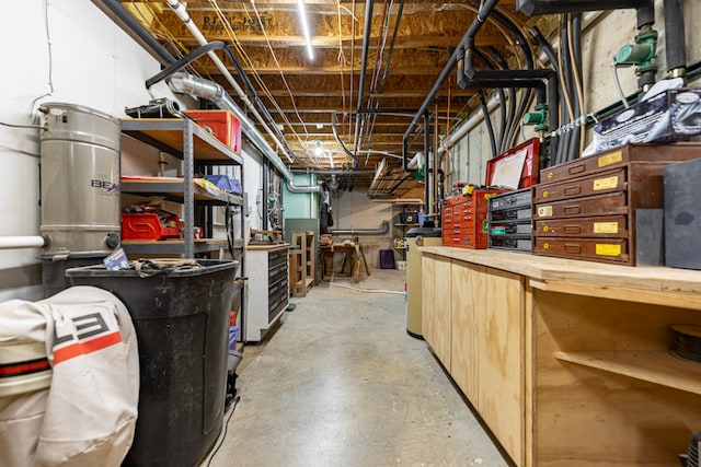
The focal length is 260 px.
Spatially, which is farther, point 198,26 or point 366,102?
point 366,102

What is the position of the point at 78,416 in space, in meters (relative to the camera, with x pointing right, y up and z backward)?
(-0.73, -0.49, -0.70)

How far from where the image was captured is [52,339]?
2.33 feet

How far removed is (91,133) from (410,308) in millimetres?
2558

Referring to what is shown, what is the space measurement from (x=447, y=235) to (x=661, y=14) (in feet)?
4.90

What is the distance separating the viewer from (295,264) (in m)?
4.54

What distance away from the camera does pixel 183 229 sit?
1653mm

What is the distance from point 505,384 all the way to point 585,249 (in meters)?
0.62

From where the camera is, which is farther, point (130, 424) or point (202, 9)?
point (202, 9)

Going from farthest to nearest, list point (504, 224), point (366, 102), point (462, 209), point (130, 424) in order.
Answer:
1. point (366, 102)
2. point (462, 209)
3. point (504, 224)
4. point (130, 424)

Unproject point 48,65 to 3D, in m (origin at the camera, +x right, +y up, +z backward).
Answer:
(-1.46, 0.81, -1.26)

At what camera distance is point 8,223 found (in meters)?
1.12

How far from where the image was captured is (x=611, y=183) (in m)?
0.87

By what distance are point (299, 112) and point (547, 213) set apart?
3.17m

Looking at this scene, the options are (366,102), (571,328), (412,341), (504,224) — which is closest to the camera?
(571,328)

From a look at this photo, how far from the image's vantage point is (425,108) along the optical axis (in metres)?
2.80

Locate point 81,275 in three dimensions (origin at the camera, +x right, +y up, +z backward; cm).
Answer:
(-98, -15, -96)

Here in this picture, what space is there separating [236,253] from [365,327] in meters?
1.57

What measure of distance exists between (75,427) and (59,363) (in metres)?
0.17

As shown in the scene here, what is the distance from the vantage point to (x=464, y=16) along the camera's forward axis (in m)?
2.02

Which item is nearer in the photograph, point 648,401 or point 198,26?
point 648,401

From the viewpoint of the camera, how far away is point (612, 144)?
1.01 metres

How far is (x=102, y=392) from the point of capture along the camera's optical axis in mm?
747
